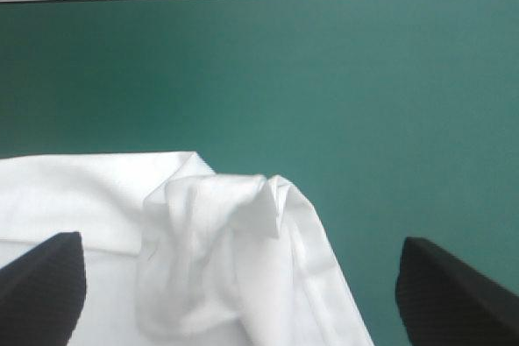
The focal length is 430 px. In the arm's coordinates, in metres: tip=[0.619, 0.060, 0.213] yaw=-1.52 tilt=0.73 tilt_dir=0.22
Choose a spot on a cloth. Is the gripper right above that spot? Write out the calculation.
Cloth: pixel (222, 239)
Where the gripper would land: (270, 287)
Error right in the image ≈ -0.016 m
Error up in the image ≈ 0.016 m
Image right, in the arm's axes = (cos(yaw), sin(yaw)) = (cos(-1.52), sin(-1.52)) = (0.051, -0.999)
Image up, in the arm's axes = (-sin(yaw), cos(yaw)) = (0.999, 0.051)
Move = error right * image right + error up * image up = -0.016 * (0.051, -0.999) + 0.016 * (0.999, 0.051) = (0.015, 0.017) m
New position = tip + move = (0.619, 0.060) + (0.015, 0.017) = (0.634, 0.077) m
Length of the move = sqrt(0.015^2 + 0.017^2) = 0.023 m
Lined up (within 0.02 m)? 0.023 >= 0.02, so no
